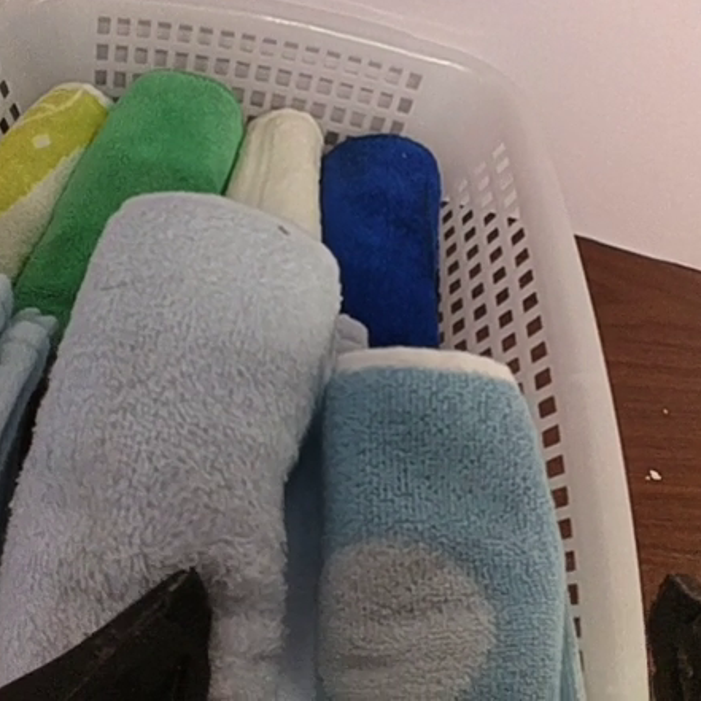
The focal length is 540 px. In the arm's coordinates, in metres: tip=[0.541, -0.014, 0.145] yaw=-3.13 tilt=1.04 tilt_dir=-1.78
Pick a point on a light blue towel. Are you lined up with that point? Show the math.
Light blue towel: at (21, 352)
Where the gripper would land if lowered straight down: (409, 616)
Gap right in the picture: about -0.099 m
Gap up in the picture: about 0.047 m
Picture right, in the arm's axes = (cos(yaw), sin(yaw)) = (cos(-3.13), sin(-3.13)) = (-1.000, -0.012)
Picture up, in the arm's axes = (-sin(yaw), cos(yaw)) = (0.012, -1.000)
Move = gap right * picture right + gap up * picture up = -0.099 * (-1.000, -0.012) + 0.047 * (0.012, -1.000) = (0.100, -0.046) m
Target = tip + move = (0.541, -0.014) + (0.100, -0.046) = (0.641, -0.060) m
Length of the move = sqrt(0.100^2 + (-0.046)^2) = 0.110 m
Lined up (within 0.02 m)? 0.110 >= 0.02, so no
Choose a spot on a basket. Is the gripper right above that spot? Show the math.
Basket: at (515, 304)
Where the gripper would land if lowered straight down: (409, 616)
Gap right in the picture: about 0.050 m
Gap up in the picture: about 0.114 m
Picture right, in the arm's axes = (cos(yaw), sin(yaw)) = (cos(-3.13), sin(-3.13)) = (-1.000, -0.012)
Picture up, in the arm's axes = (-sin(yaw), cos(yaw)) = (0.012, -1.000)
Move = gap right * picture right + gap up * picture up = 0.050 * (-1.000, -0.012) + 0.114 * (0.012, -1.000) = (-0.049, -0.115) m
Target = tip + move = (0.541, -0.014) + (-0.049, -0.115) = (0.492, -0.129) m
Length of the move = sqrt((-0.049)^2 + (-0.115)^2) = 0.125 m
Lined up (within 0.02 m)? 0.125 >= 0.02, so no
